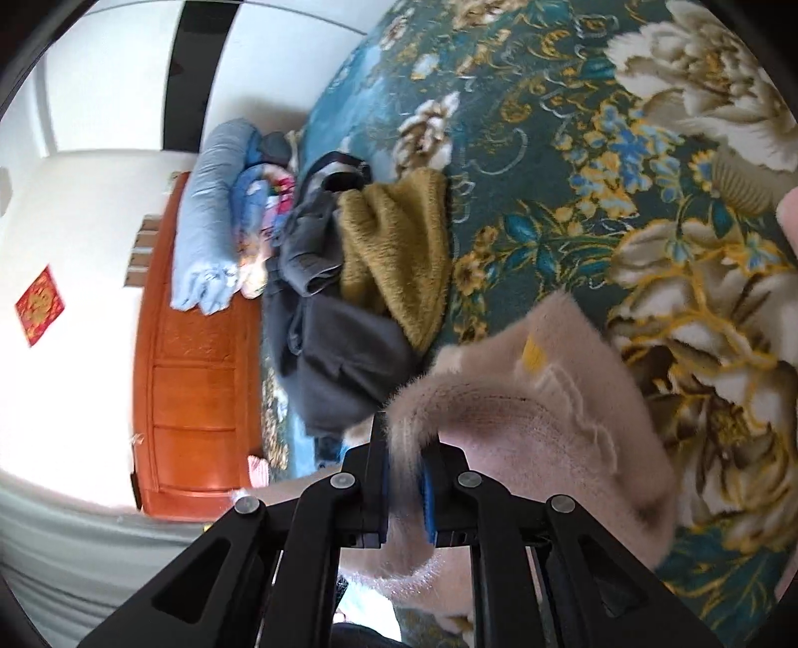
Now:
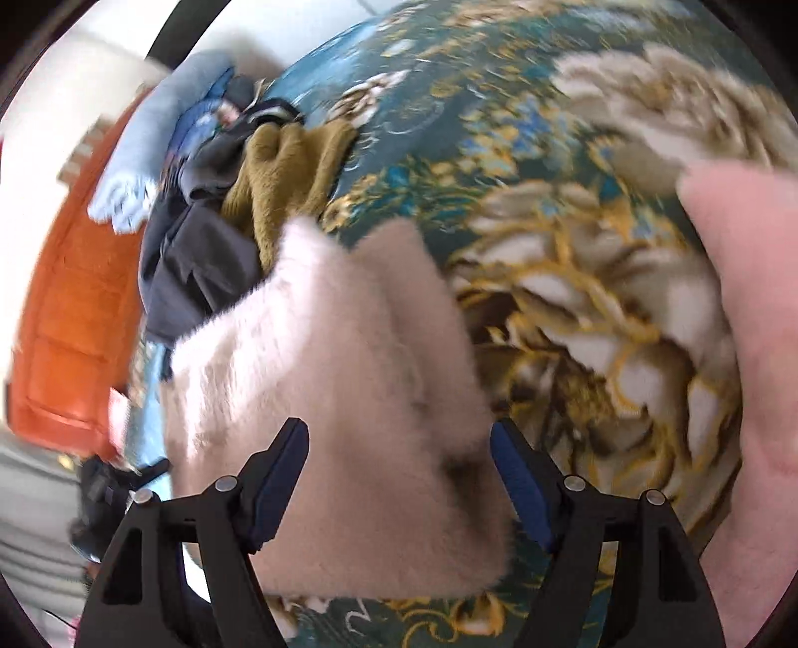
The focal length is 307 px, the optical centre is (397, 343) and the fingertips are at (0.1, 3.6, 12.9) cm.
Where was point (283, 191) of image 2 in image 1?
[405, 263]
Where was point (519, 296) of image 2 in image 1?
[673, 347]
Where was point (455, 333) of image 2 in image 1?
[634, 396]
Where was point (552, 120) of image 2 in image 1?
[644, 136]
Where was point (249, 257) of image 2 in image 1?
[392, 335]
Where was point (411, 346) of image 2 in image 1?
[605, 423]
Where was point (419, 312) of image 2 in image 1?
[602, 384]
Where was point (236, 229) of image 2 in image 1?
[366, 310]
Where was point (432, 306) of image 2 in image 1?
[611, 375]
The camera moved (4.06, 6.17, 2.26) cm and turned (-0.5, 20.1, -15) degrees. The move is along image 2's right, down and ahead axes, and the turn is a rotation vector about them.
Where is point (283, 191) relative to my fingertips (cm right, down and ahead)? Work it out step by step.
Same point in image 1: (405, 263)
Lens distortion: too large to triangulate
Depth by eye ~ 26.8 cm
Right of the camera ~ -11.6 cm
Down from the camera ~ -15.5 cm
Offset = (right, down, depth) - fingertips = (-11.6, -15.5, 26.8) - (0.1, 3.6, 12.9) = (-11.7, -19.1, 13.9) cm
Is that point where the fingertips would close? no
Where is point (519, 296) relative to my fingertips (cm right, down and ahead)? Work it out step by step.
Same point in image 1: (673, 347)
Lens distortion: too large to triangulate
Depth by eye ~ 15.2 cm
Right of the camera ~ 6.5 cm
Down from the camera ~ -2.5 cm
Offset = (right, down, depth) - fingertips = (6.5, -2.5, 15.2) - (0.1, 3.6, 12.9) = (6.4, -6.1, 2.3) cm
Is that point where the fingertips would close? no
